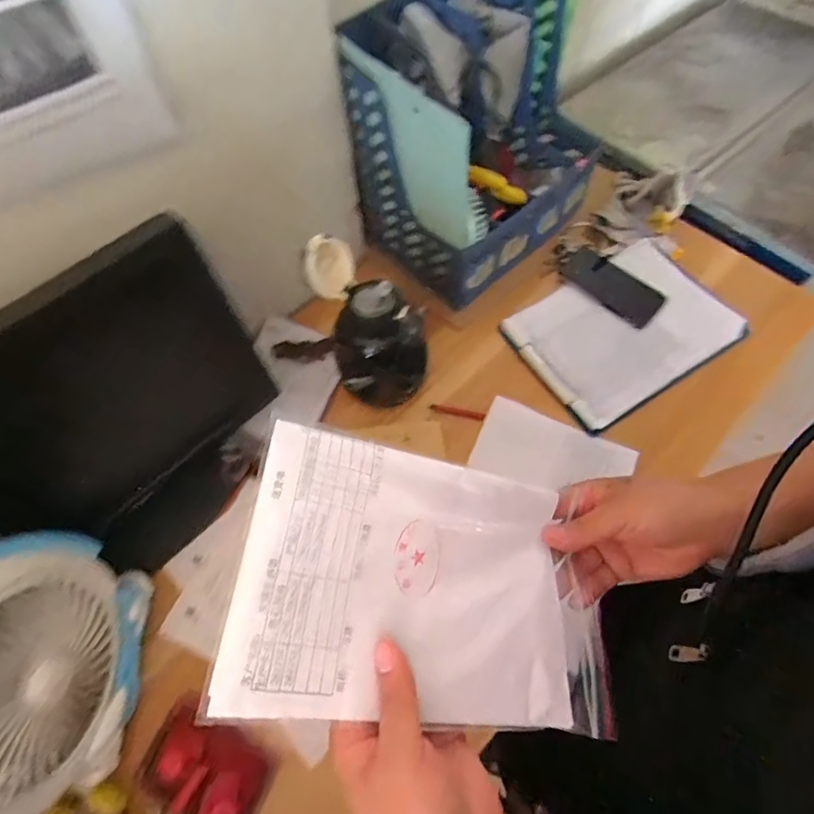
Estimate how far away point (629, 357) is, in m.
0.72
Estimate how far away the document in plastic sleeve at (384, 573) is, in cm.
29.5
